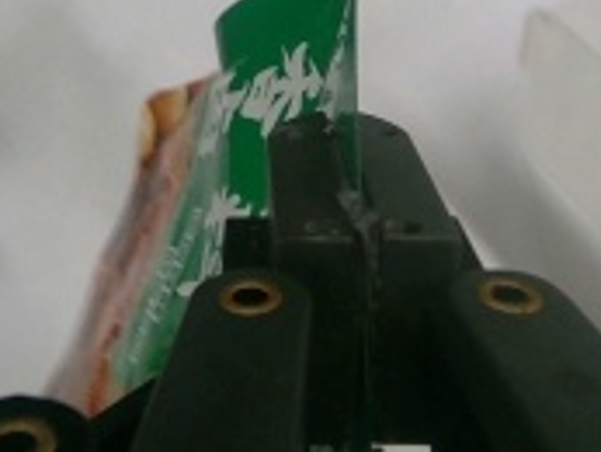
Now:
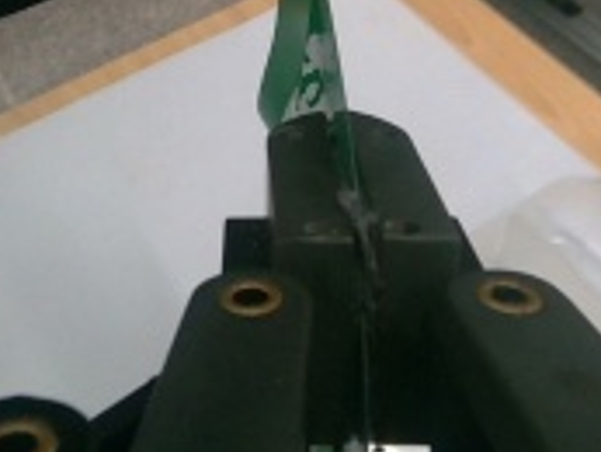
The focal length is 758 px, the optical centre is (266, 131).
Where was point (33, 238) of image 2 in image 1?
out of view
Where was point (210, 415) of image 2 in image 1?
on the gripper
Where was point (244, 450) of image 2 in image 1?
on the gripper
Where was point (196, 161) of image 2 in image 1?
out of view
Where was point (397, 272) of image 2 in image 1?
on the gripper
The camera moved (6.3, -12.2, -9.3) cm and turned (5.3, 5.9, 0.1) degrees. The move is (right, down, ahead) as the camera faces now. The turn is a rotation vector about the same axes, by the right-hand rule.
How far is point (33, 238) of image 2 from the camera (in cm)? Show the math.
Match in image 1: out of view, so can't triangulate
Estimated depth: about 48.0 cm
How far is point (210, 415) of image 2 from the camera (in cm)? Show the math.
Match in image 1: it moves with the camera, so can't triangulate
Estimated depth: about 5.6 cm
